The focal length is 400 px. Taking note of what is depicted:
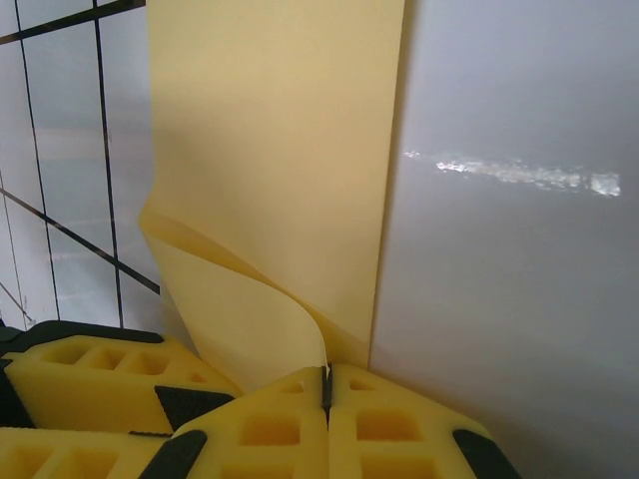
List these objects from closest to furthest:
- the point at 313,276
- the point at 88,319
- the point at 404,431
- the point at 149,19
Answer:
the point at 404,431 < the point at 313,276 < the point at 149,19 < the point at 88,319

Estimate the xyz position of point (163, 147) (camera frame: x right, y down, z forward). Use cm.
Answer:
(-5.2, -3.2, 13.1)

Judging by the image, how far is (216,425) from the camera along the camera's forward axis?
66 millimetres

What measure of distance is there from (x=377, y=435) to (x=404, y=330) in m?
0.021

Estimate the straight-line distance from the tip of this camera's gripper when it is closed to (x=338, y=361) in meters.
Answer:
0.007

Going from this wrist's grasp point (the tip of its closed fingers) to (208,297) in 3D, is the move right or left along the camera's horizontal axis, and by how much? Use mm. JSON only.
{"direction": "left", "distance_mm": 36}

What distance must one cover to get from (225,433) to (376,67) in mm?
71

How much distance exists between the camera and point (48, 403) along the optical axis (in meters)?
0.105

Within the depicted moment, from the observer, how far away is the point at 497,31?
0.060m

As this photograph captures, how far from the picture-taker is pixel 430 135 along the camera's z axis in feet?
0.231

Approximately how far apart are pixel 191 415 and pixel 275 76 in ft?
0.298

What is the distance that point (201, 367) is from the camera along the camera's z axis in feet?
0.388

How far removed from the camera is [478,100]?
64 millimetres

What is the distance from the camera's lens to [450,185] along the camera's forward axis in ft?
0.228

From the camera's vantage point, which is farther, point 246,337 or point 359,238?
point 246,337

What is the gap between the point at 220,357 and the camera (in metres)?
0.125

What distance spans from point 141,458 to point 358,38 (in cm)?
9.3

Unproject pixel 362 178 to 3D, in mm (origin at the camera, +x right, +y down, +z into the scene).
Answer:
(9, -14, 82)

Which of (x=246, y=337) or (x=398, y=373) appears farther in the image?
(x=246, y=337)

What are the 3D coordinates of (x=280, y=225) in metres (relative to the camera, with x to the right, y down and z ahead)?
(-0.010, -0.005, 0.100)

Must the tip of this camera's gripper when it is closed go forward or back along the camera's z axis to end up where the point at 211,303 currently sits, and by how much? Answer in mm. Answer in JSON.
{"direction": "forward", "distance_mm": 28}

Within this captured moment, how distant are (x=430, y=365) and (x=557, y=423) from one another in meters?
0.023

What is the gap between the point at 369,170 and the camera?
0.262 ft

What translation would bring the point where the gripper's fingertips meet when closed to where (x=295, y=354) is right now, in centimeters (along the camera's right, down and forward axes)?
(-0.8, -0.5, 1.0)

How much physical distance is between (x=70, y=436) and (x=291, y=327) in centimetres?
5.2

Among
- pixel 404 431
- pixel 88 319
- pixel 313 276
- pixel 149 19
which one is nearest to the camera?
pixel 404 431

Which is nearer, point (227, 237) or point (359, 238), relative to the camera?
point (359, 238)
